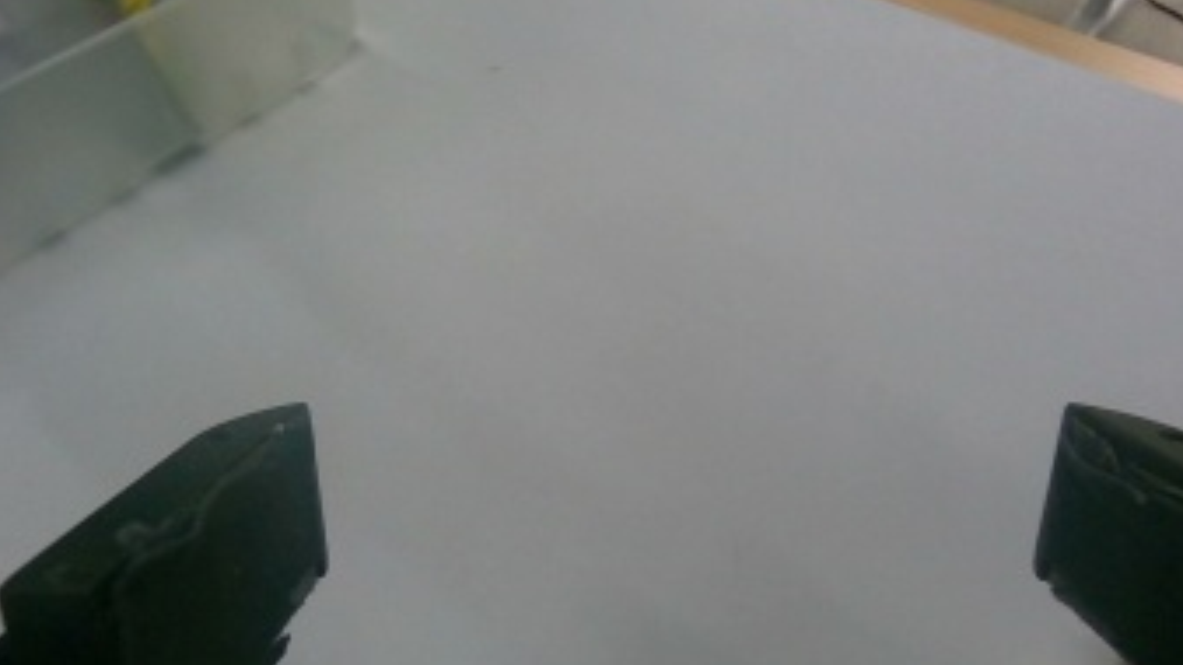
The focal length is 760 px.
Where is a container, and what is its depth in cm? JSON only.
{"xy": [96, 127], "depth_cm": 22.5}
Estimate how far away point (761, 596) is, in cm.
16.9
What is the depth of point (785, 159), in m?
0.254
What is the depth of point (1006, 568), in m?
0.171
